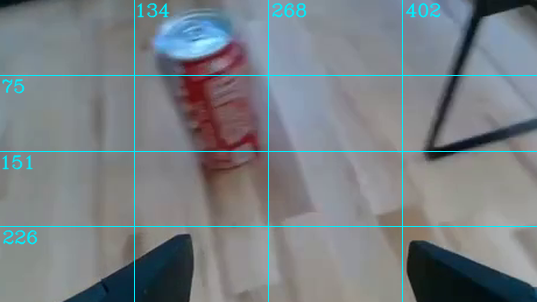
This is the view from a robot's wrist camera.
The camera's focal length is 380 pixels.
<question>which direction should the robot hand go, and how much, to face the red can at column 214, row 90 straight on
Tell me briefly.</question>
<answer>About 5.1 cm to the left and 2.8 cm up.</answer>
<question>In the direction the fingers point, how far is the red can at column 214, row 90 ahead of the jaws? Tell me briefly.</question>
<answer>Looks like 17.3 cm.</answer>
